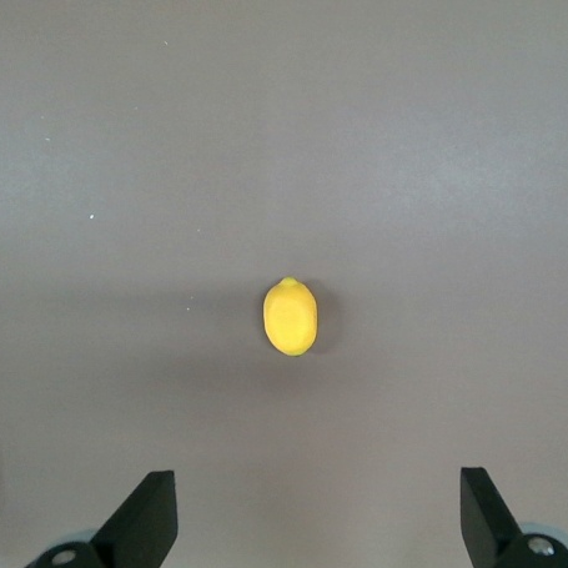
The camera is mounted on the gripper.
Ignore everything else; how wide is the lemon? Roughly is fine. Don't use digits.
Fifty-nine millimetres.

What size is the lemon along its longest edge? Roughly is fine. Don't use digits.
Eighty-eight millimetres.

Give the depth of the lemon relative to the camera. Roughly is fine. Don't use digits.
Five hundred thirty-three millimetres.

